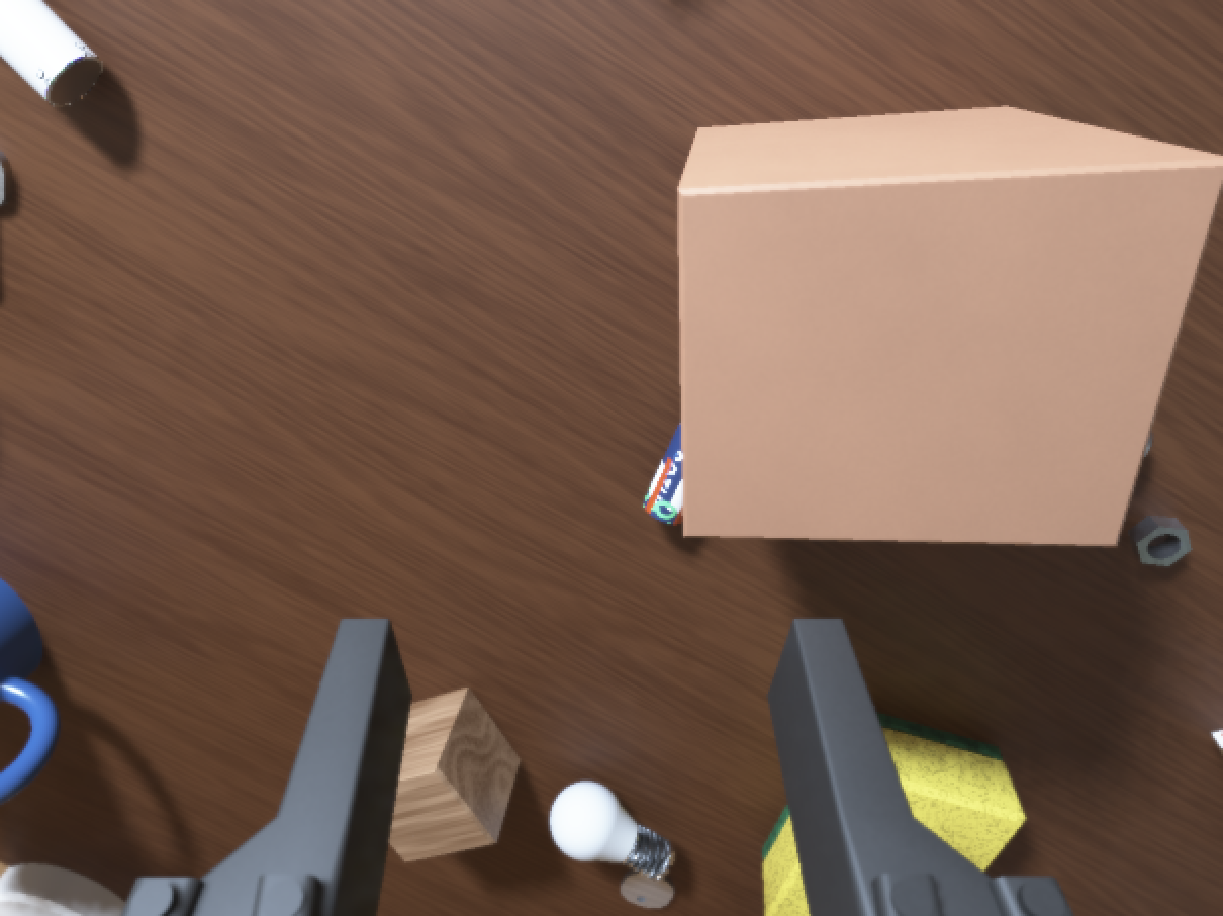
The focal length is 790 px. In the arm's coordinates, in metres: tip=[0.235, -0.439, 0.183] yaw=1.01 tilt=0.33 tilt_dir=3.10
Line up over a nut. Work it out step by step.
Nut: pixel (1163, 551)
Where the gripper would land: (652, 377)
Offset right in the image ≈ 0.154 m
Offset up in the image ≈ -0.042 m
Image right, in the arm's axes = (cos(yaw), sin(yaw)) = (cos(1.01), sin(1.01)) = (0.532, 0.847)
Image up, in the arm's axes = (-sin(yaw), cos(yaw)) = (-0.847, 0.532)
Move = offset right × image right + offset up × image up = 0.154 × (0.532, 0.847) + (-0.042) × (-0.847, 0.532) = (0.118, 0.108) m
New position = tip + move = (0.235, -0.439) + (0.118, 0.108) = (0.353, -0.331) m
Length of the move = √(0.118² + 0.108²) = 0.160 m
Already lined up (within 0.02 m)? 0.160 ≥ 0.02, so no
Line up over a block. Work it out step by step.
Block: pixel (451, 779)
Where the gripper would land: (652, 377)
Offset right in the image ≈ -0.062 m
Offset up in the image ≈ -0.143 m
Image right, in the arm's axes = (cos(yaw), sin(yaw)) = (cos(1.01), sin(1.01)) = (0.532, 0.847)
Image up, in the arm's axes = (-sin(yaw), cos(yaw)) = (-0.847, 0.532)
Move = offset right × image right + offset up × image up = -0.062 × (0.532, 0.847) + (-0.143) × (-0.847, 0.532) = (0.088, -0.129) m
New position = tip + move = (0.235, -0.439) + (0.088, -0.129) = (0.323, -0.568) m
Length of the move = √(0.088² + (-0.129)²) = 0.156 m
Already lined up (within 0.02 m)? 0.156 ≥ 0.02, so no
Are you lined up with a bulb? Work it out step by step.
Bulb: pixel (605, 832)
Where the gripper would land: (652, 377)
Offset right in the image ≈ -0.007 m
Offset up in the image ≈ -0.178 m
Image right, in the arm's axes = (cos(yaw), sin(yaw)) = (cos(1.01), sin(1.01)) = (0.532, 0.847)
Image up, in the arm's axes = (-sin(yaw), cos(yaw)) = (-0.847, 0.532)
Move = offset right × image right + offset up × image up = -0.007 × (0.532, 0.847) + (-0.178) × (-0.847, 0.532) = (0.147, -0.101) m
New position = tip + move = (0.235, -0.439) + (0.147, -0.101) = (0.382, -0.540) m
Length of the move = √(0.147² + (-0.101)²) = 0.178 m
Lined up (within 0.02 m)? 0.178 ≥ 0.02, so no
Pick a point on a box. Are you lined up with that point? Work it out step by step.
Box: pixel (928, 324)
Where the gripper would land: (652, 377)
Offset right in the image ≈ 0.047 m
Offset up in the image ≈ 0.051 m
Image right, in the arm's axes = (cos(yaw), sin(yaw)) = (cos(1.01), sin(1.01)) = (0.532, 0.847)
Image up, in the arm's axes = (-sin(yaw), cos(yaw)) = (-0.847, 0.532)
Move = offset right × image right + offset up × image up = 0.047 × (0.532, 0.847) + 0.051 × (-0.847, 0.532) = (-0.018, 0.067) m
New position = tip + move = (0.235, -0.439) + (-0.018, 0.067) = (0.217, -0.372) m
Length of the move = √((-0.018)² + 0.067²) = 0.069 m
Lined up (within 0.02 m)? 0.069 ≥ 0.02, so no
